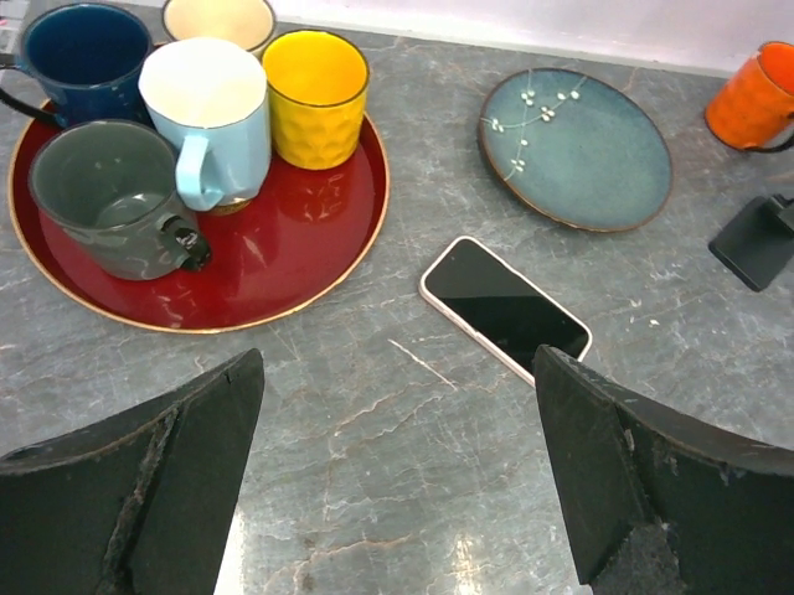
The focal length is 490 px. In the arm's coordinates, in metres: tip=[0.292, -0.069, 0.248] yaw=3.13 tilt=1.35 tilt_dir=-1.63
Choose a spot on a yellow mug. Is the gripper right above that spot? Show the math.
Yellow mug: at (318, 73)
Where the gripper would land: (346, 466)
Gap right in the picture ≈ -0.045 m
Gap up in the picture ≈ 0.321 m
Picture right, in the arm's axes = (cos(yaw), sin(yaw)) = (cos(3.13), sin(3.13)) = (-1.000, 0.012)
Picture up, in the arm's axes = (-sin(yaw), cos(yaw)) = (-0.012, -1.000)
Move = gap right × picture right + gap up × picture up = -0.045 × (-1.000, 0.012) + 0.321 × (-0.012, -1.000) = (0.041, -0.322) m
New position = tip + move = (0.292, -0.069) + (0.041, -0.322) = (0.333, -0.391) m
Length of the move = √(0.041² + (-0.322)²) = 0.325 m
Lined up (within 0.02 m)? 0.325 ≥ 0.02, so no
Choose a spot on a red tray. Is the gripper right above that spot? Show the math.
Red tray: at (282, 251)
Where the gripper would land: (346, 466)
Gap right in the picture ≈ -0.063 m
Gap up in the picture ≈ 0.172 m
Picture right, in the arm's axes = (cos(yaw), sin(yaw)) = (cos(3.13), sin(3.13)) = (-1.000, 0.012)
Picture up, in the arm's axes = (-sin(yaw), cos(yaw)) = (-0.012, -1.000)
Move = gap right × picture right + gap up × picture up = -0.063 × (-1.000, 0.012) + 0.172 × (-0.012, -1.000) = (0.061, -0.173) m
New position = tip + move = (0.292, -0.069) + (0.061, -0.173) = (0.353, -0.242) m
Length of the move = √(0.061² + (-0.173)²) = 0.183 m
Lined up (within 0.02 m)? 0.183 ≥ 0.02, so no
